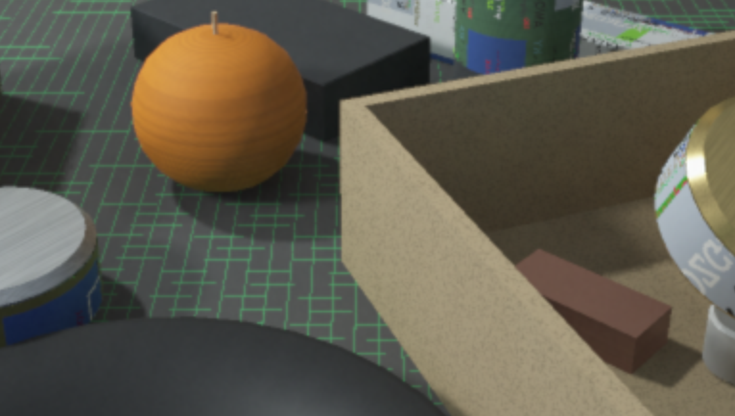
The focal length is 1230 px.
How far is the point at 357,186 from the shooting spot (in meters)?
0.48

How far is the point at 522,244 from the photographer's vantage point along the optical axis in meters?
0.53

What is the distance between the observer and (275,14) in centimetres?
67.1

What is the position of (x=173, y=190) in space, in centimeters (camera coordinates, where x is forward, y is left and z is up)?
(57.0, 9.0, 0.8)

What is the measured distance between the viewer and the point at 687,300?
0.49m

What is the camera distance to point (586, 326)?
460 mm

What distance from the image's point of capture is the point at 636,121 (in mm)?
537

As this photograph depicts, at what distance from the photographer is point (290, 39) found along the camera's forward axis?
2.104 ft

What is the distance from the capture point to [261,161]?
54.1cm

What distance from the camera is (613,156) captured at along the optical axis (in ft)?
1.78
